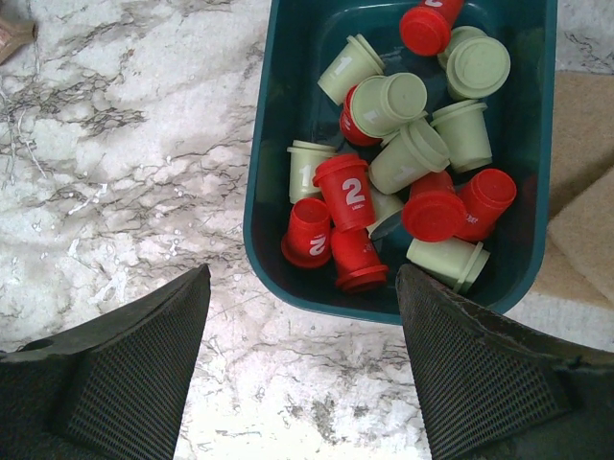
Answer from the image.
distance from camera to point (498, 46)?
a) 0.222 m
b) 0.369 m
c) 1.020 m
d) 0.613 m
a) 0.222 m
At what distance from the camera does point (267, 302) appear?
a) 0.287 m
b) 0.157 m
a) 0.287 m
Estimate, in the real 3D scene, the distance from point (498, 46) to point (267, 302).
a) 0.430 m
b) 0.809 m
c) 0.121 m
d) 0.228 m
d) 0.228 m
